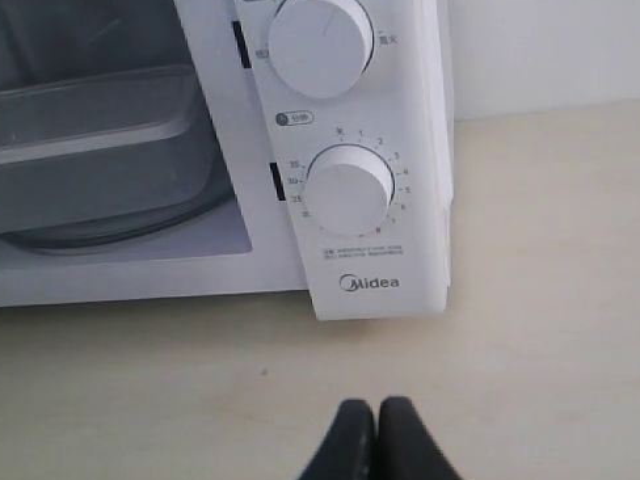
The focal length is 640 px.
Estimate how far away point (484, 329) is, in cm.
40.4
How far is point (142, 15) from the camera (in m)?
0.517
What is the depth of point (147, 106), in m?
0.455
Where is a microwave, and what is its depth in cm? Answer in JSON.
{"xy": [172, 140], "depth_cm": 42.9}
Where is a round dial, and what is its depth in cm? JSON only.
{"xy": [320, 30], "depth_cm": 27.5}
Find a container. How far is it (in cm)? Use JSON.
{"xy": [113, 144], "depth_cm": 42.6}
